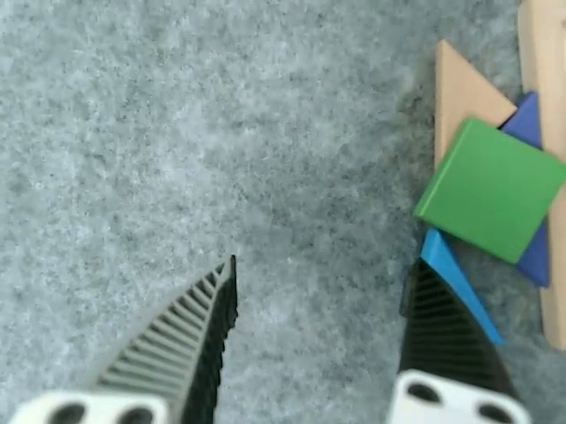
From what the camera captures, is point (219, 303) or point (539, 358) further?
point (539, 358)

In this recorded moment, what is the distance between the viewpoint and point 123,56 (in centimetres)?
14.9

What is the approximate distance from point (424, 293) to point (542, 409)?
8.7 cm

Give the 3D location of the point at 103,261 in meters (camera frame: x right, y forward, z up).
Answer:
(-0.064, 0.152, -0.020)

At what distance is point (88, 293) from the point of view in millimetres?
154

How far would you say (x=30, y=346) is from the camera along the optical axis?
6.22 inches

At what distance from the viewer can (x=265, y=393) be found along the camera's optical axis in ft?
0.502

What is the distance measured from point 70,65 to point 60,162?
0.120 feet

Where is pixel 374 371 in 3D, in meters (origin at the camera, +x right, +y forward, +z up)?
(0.038, 0.150, -0.061)

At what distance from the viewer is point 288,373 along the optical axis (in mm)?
151

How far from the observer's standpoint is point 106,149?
0.150 meters

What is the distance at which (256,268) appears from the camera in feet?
0.485

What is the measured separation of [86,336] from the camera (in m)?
0.156

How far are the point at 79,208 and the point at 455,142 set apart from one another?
0.443 feet

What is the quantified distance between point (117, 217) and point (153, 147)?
0.029 m

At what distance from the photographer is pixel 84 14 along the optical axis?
0.150 m

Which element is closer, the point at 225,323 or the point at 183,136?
the point at 225,323

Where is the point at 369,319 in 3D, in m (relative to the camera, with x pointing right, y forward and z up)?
(0.035, 0.147, -0.041)

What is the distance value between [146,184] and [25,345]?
0.081 metres

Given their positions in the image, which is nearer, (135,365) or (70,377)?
(135,365)
